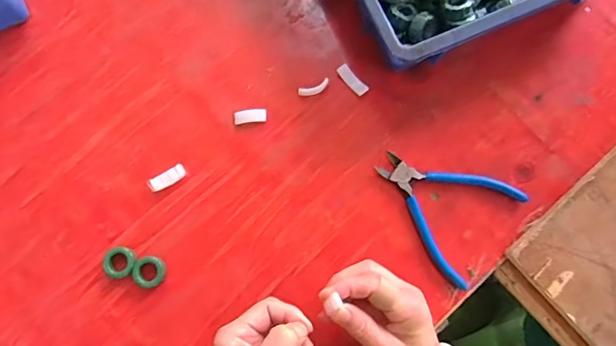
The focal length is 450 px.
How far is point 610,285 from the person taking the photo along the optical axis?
0.437 metres

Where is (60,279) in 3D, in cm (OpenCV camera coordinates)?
(-25.3, 10.9, 45.6)

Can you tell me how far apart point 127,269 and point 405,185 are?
29.2cm

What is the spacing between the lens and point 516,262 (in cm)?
44.5

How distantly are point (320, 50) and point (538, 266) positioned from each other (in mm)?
319

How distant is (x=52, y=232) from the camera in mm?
462

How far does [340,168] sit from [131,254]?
9.10 inches

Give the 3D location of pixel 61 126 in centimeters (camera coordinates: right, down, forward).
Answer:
(-26.9, -5.1, 48.8)

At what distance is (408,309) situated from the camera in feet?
1.202

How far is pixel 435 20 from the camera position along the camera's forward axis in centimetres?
45.7

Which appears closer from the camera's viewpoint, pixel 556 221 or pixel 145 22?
pixel 556 221

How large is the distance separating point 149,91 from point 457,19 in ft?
1.100

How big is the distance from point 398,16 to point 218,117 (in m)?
0.215

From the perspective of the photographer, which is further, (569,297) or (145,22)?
(145,22)

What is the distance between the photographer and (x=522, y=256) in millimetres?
442

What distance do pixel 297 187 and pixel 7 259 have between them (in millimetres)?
310

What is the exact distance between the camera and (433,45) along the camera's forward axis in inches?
16.23

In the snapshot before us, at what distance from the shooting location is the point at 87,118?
0.490 meters

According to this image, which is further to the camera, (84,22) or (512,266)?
(84,22)

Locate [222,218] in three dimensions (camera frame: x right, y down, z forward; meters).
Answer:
(-0.089, 0.047, 0.465)

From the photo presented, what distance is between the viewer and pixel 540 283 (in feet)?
1.445
